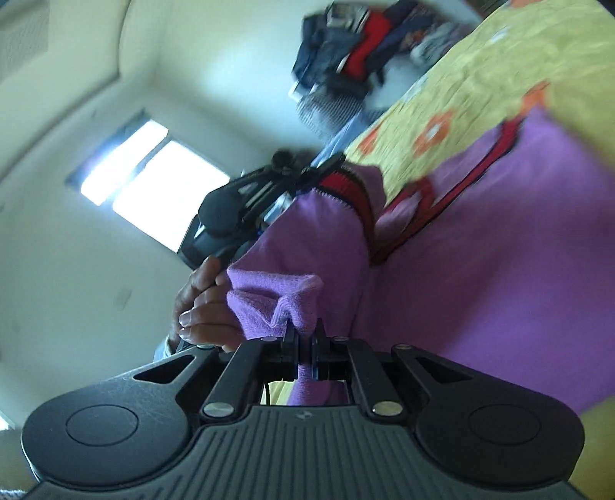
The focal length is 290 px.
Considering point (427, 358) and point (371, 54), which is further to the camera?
point (371, 54)

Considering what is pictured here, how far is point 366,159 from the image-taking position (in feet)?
2.194

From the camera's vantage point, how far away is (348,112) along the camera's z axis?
6.142ft

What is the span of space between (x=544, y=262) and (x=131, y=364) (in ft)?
8.264

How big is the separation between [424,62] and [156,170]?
262.3cm

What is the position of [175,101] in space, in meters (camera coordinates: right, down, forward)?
(-1.594, -1.958, 2.913)

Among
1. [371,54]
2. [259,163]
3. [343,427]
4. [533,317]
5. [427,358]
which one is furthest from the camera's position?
[259,163]

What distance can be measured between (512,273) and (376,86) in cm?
204.5

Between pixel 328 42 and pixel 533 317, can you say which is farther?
pixel 328 42

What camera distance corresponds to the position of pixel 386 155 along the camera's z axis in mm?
555

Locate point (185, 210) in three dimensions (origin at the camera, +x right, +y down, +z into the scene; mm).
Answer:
(-1150, -469, 2597)

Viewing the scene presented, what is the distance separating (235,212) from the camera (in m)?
0.255

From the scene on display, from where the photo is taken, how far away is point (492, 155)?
0.236 metres

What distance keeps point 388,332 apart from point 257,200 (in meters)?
0.171

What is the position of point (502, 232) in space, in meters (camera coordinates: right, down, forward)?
(0.157, -0.021, 0.187)

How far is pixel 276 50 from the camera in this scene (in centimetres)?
217.1

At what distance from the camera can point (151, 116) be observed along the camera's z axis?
106.54 inches

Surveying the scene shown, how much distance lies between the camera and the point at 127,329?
1.996m

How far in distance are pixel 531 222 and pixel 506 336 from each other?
89 millimetres

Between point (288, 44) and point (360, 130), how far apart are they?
1.862 meters

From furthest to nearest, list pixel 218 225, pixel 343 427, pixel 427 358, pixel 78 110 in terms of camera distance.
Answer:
pixel 78 110, pixel 218 225, pixel 427 358, pixel 343 427

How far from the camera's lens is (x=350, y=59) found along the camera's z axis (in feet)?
5.352
